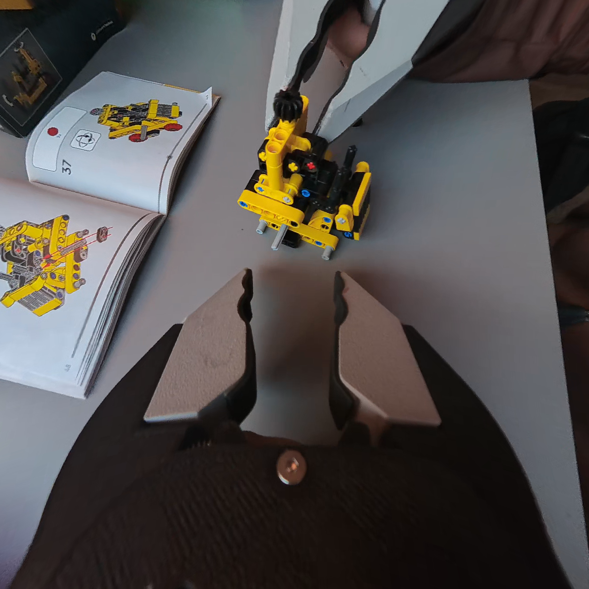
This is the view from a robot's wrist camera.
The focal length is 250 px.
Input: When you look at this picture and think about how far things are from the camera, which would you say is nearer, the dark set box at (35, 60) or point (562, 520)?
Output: point (562, 520)
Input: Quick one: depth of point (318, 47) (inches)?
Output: 4.9
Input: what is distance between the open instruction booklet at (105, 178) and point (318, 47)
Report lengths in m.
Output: 0.154
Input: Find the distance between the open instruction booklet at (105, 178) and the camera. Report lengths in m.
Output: 0.168
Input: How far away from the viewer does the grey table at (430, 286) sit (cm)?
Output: 16.5
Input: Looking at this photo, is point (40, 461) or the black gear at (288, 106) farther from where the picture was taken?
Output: point (40, 461)
